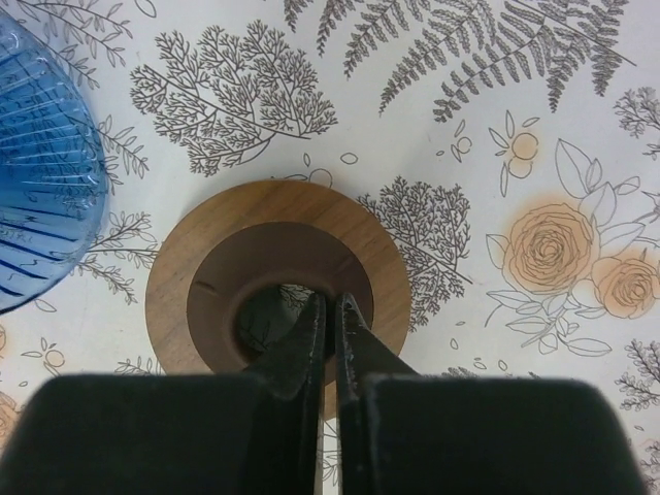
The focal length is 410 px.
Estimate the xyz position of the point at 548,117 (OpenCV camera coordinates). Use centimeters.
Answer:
(8.3, -5.3, 15.6)

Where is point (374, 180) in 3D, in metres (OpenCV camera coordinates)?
(0.016, -0.028, 0.159)

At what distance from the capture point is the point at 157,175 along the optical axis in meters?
0.15

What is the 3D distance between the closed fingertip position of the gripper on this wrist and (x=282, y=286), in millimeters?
26

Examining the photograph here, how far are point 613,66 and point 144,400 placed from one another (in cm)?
19.1

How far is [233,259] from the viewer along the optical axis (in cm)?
14.3

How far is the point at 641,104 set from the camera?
0.16 meters

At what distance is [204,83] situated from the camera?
0.15 meters

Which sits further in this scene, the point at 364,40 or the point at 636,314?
the point at 636,314

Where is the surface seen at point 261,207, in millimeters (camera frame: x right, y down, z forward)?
(-26, -16, 145)

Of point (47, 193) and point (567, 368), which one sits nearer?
point (47, 193)

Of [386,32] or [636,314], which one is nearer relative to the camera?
[386,32]

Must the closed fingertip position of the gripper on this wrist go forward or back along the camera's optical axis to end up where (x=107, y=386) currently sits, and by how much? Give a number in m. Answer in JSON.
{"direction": "back", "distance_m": 0.116}

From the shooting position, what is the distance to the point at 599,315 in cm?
17.4

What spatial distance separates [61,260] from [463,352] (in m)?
0.17

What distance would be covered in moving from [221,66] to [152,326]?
3.94 inches

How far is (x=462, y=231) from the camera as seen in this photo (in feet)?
0.54

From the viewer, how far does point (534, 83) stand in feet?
0.50

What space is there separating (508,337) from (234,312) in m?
0.12

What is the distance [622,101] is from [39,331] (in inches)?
9.95

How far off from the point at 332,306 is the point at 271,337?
0.05 metres

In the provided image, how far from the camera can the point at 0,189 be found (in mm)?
154

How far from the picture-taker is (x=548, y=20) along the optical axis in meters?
0.15

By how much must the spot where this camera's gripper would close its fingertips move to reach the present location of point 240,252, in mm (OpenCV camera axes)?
(-31, -19, -6)

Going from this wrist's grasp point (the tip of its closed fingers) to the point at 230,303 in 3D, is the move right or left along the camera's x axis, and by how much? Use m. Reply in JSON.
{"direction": "left", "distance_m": 0.035}
